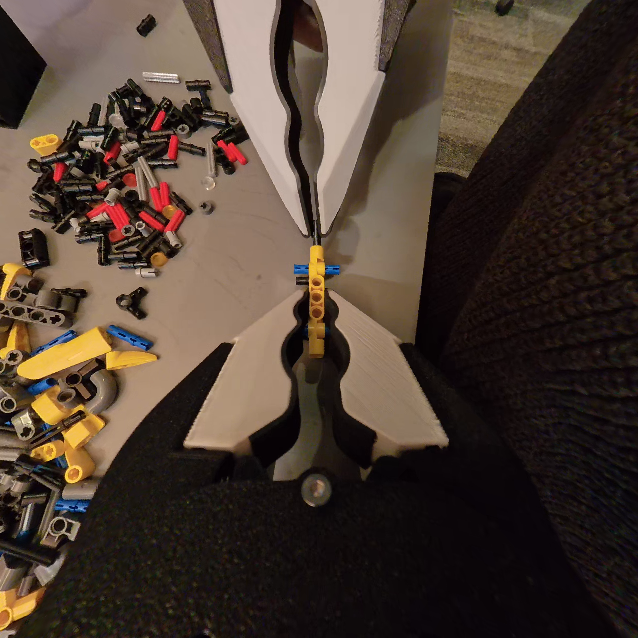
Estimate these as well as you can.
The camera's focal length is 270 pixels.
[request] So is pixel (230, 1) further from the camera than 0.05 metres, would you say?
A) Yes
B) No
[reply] A)
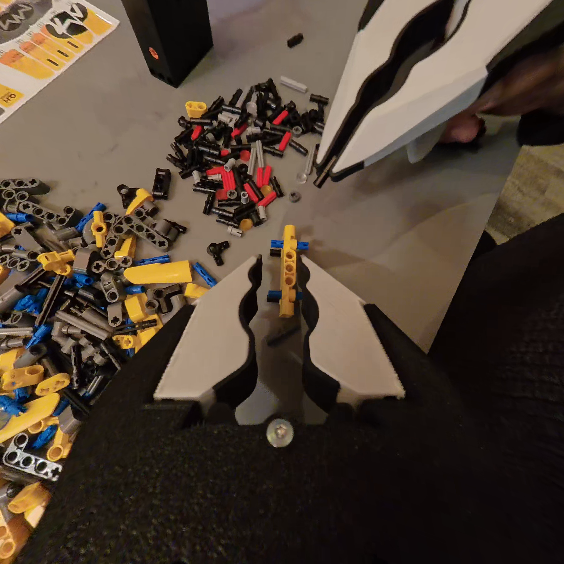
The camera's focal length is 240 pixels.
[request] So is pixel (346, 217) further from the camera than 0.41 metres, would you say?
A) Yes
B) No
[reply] B)
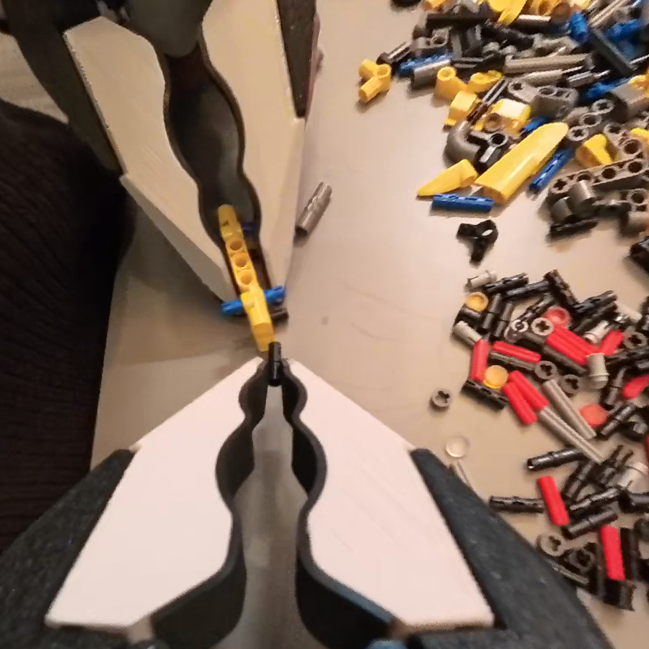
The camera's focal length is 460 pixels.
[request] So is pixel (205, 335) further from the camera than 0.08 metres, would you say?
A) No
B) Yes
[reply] B)
